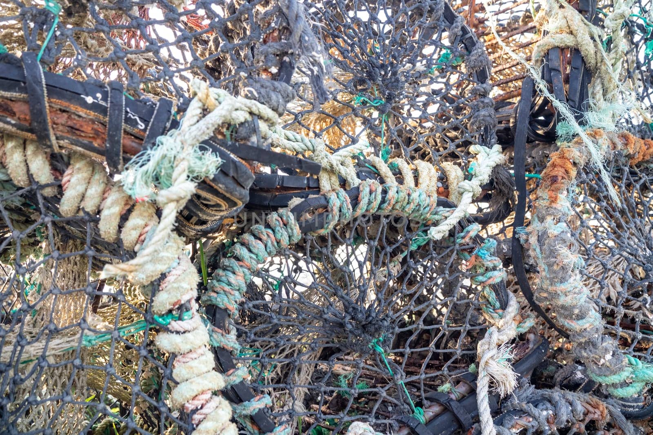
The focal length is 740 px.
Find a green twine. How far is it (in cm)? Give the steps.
Location: (125, 330)
Endpoints: (21, 362), (190, 312)
Apparent span = √((190 - 21)² + (362 - 312)²) = 176 px
Real span ≈ 17.3 cm
Distance = focal length · real span / apparent span = 740 · 17.3 / 176 = 72.7 cm
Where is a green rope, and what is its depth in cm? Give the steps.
Location: (413, 407)
Endpoints: (373, 340), (424, 423)
Apparent span = √((424 - 373)² + (423 - 340)²) = 97 px
Real span ≈ 11.5 cm
Distance = focal length · real span / apparent span = 740 · 11.5 / 97 = 87.7 cm
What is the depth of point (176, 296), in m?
0.663
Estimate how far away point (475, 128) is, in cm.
98.5
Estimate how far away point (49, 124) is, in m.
0.622
